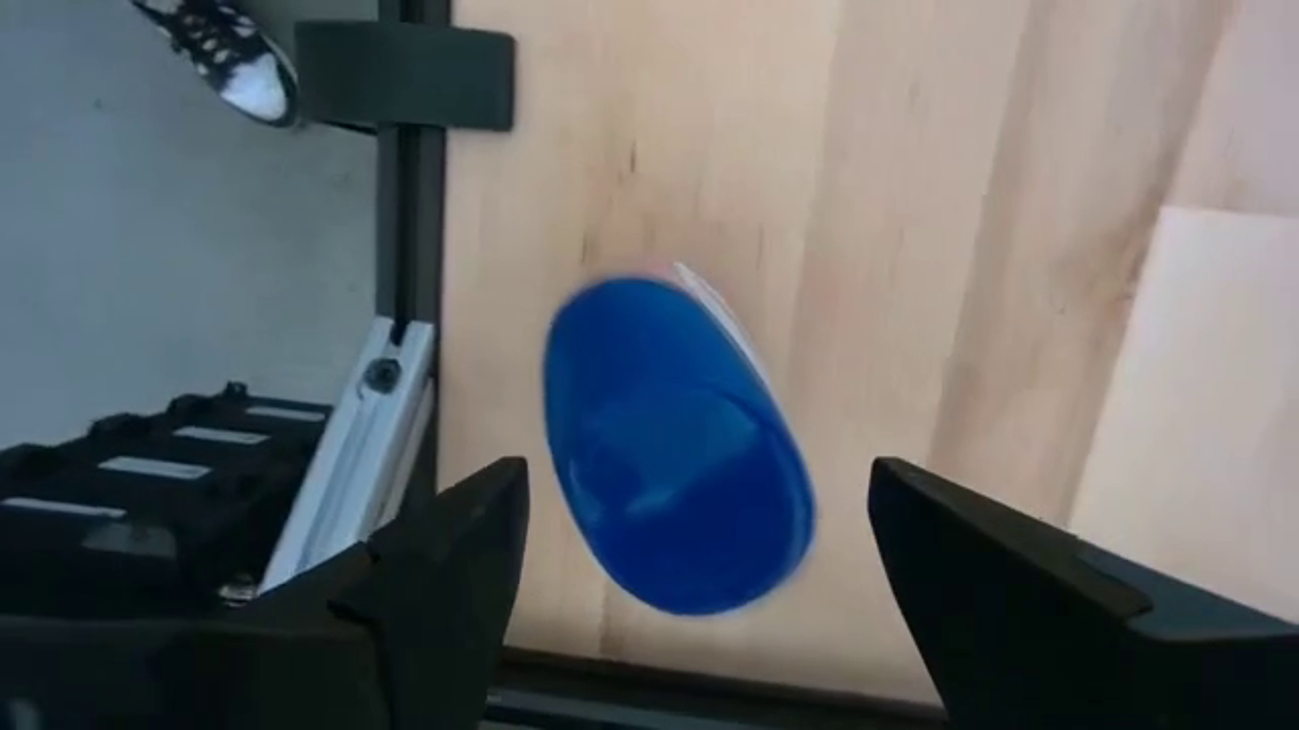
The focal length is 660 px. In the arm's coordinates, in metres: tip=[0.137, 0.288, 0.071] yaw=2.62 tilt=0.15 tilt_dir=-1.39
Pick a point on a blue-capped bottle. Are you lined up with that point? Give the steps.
Blue-capped bottle: at (680, 477)
Going straight down, the gripper lands at: (706, 483)
Gap right in the picture ≈ -0.004 m
Gap up in the picture ≈ 0.001 m
Picture right, in the arm's axes = (cos(yaw), sin(yaw)) = (cos(2.62), sin(2.62)) = (-0.867, 0.498)
Picture up, in the arm's axes = (-sin(yaw), cos(yaw)) = (-0.498, -0.867)
Move = gap right * picture right + gap up * picture up = -0.004 * (-0.867, 0.498) + 0.001 * (-0.498, -0.867) = (0.003, -0.003) m
New position = tip + move = (0.137, 0.288) + (0.003, -0.003) = (0.140, 0.285) m
Distance to move = sqrt(0.003^2 + (-0.003)^2) = 0.004 m
Lined up (within 0.02 m)? 0.004 < 0.02, so yes
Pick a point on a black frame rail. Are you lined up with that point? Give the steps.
Black frame rail: at (413, 264)
Going straight down, the gripper lands at: (706, 483)
Gap right in the picture ≈ -0.088 m
Gap up in the picture ≈ 0.028 m
Picture right, in the arm's axes = (cos(yaw), sin(yaw)) = (cos(2.62), sin(2.62)) = (-0.867, 0.498)
Picture up, in the arm's axes = (-sin(yaw), cos(yaw)) = (-0.498, -0.867)
Move = gap right * picture right + gap up * picture up = -0.088 * (-0.867, 0.498) + 0.028 * (-0.498, -0.867) = (0.062, -0.068) m
New position = tip + move = (0.137, 0.288) + (0.062, -0.068) = (0.199, 0.220) m
Distance to move = sqrt(0.062^2 + (-0.068)^2) = 0.092 m
Lined up (within 0.02 m)? 0.092 >= 0.02, so no
